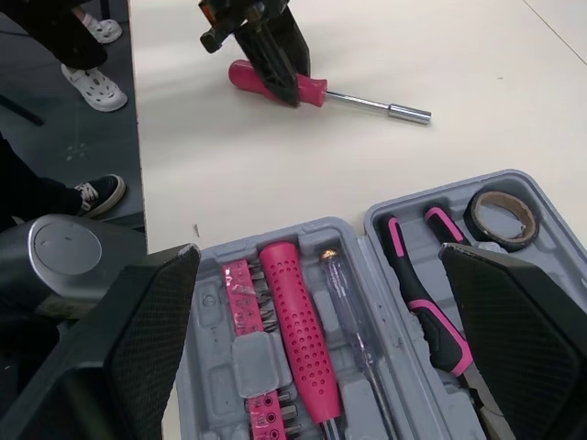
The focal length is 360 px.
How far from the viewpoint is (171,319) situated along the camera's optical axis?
79 millimetres

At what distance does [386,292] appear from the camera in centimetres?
20.8

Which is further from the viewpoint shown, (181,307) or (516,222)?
(516,222)

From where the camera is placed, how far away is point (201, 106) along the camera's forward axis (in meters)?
0.32

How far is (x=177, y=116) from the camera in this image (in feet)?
1.03

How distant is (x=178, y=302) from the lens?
0.09 metres

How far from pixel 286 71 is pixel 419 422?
0.25 m

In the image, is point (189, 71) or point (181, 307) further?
point (189, 71)

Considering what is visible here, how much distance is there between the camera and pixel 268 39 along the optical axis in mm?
260

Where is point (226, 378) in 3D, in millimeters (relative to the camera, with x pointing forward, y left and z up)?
(202, 39, -89)

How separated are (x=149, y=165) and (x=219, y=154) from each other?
0.191ft

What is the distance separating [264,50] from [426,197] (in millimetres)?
158

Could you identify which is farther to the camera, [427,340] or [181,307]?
[427,340]

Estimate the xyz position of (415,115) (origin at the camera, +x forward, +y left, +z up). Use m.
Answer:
(0.282, -0.096, 0.084)

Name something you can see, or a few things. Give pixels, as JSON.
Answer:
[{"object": "clear-handled screwdriver", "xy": [352, 311]}]

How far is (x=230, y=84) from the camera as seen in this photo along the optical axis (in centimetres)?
32.4

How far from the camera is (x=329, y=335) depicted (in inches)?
8.14

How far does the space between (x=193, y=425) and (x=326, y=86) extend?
10.10 inches
